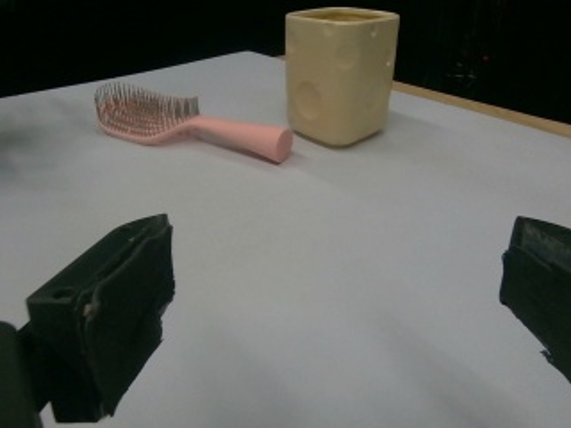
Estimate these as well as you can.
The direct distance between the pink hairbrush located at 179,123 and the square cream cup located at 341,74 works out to 16 cm.
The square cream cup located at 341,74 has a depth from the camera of 32 cm.
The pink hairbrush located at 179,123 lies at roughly 38 cm from the camera.
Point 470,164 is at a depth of 33 cm.
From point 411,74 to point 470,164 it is 143 cm.
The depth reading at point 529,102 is 151 cm.
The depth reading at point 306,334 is 19 cm.
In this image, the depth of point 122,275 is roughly 7 cm.
